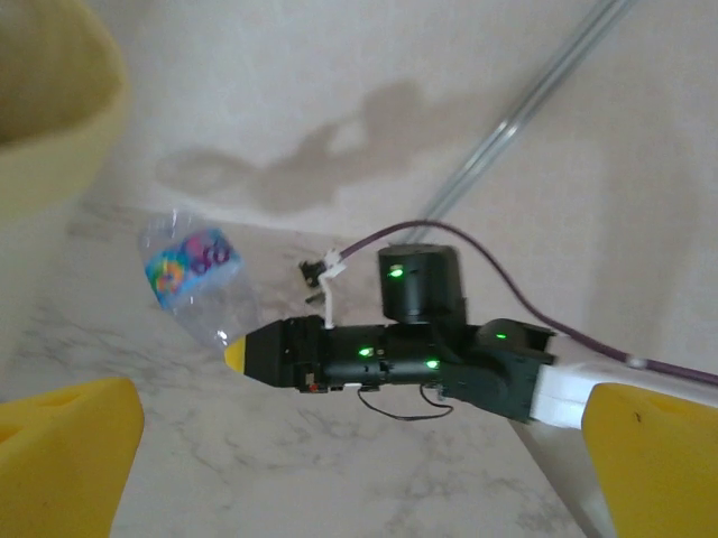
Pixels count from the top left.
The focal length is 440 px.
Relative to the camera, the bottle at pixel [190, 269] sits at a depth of 0.446 metres.
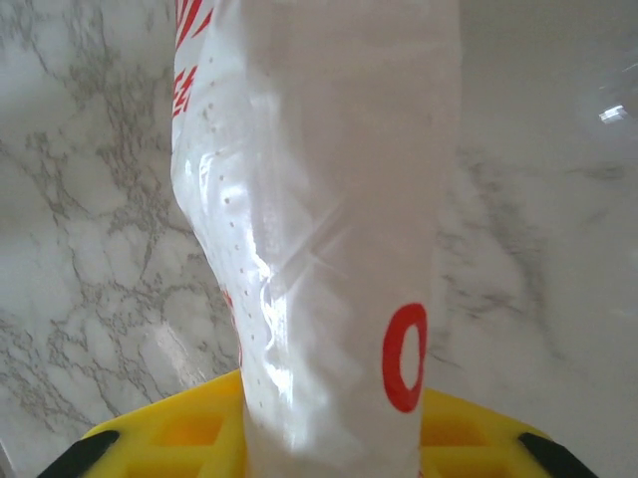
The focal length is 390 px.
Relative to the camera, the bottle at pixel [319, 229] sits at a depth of 0.057 metres.
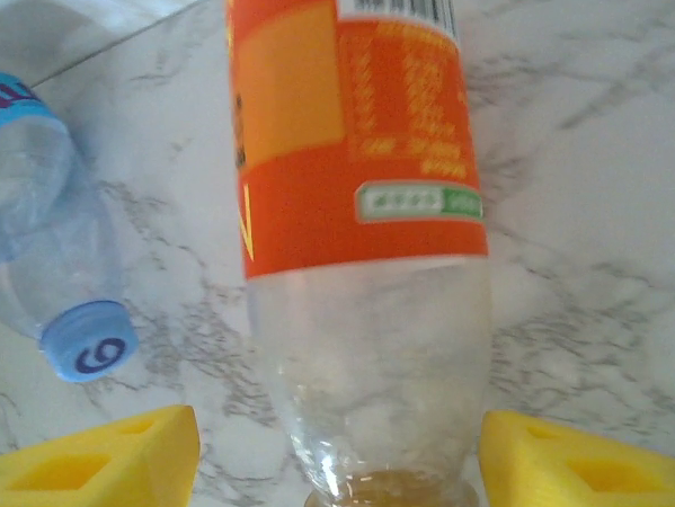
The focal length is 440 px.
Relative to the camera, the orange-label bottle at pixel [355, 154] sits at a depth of 0.081 metres.
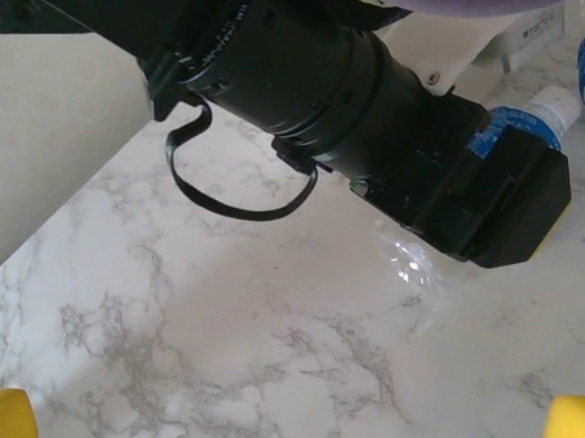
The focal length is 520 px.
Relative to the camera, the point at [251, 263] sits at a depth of 0.420 metres.
